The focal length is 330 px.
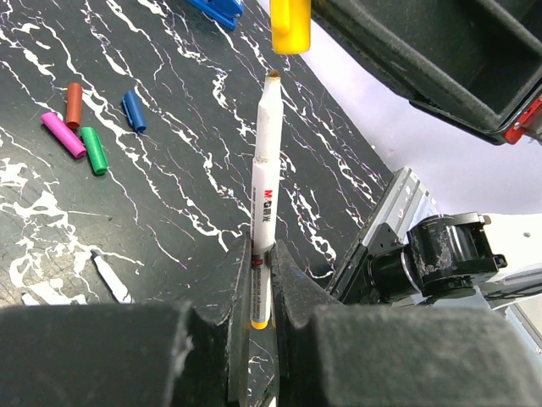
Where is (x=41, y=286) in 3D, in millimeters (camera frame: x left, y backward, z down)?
(157, -232, 57)

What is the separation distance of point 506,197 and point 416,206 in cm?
15.6

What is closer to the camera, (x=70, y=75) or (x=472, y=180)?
(x=70, y=75)

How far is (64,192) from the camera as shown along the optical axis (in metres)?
0.266

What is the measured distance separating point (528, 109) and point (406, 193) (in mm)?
542

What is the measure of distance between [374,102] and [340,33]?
0.560 meters

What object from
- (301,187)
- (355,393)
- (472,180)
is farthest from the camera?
(472,180)

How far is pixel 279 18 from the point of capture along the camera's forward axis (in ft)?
0.280

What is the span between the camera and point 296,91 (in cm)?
53.6

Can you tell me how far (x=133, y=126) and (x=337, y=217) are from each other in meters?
0.285

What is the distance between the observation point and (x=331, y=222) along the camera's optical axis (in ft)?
1.482

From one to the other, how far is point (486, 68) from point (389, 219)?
0.458m

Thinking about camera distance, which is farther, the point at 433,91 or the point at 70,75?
the point at 70,75

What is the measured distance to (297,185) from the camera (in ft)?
1.447

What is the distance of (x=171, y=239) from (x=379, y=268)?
0.872 ft

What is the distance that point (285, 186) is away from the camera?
1.403 ft

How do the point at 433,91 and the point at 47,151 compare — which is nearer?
the point at 433,91

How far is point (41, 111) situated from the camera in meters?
0.281

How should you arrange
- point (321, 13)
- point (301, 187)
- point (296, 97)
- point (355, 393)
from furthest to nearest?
point (296, 97), point (301, 187), point (321, 13), point (355, 393)

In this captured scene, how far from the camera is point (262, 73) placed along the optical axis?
1.645ft

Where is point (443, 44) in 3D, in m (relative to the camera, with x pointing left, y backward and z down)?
(-0.053, -0.098, -0.048)

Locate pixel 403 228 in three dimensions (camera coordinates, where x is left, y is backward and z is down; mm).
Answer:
(-232, -556, 38)

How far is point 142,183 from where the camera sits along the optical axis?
1.016 ft
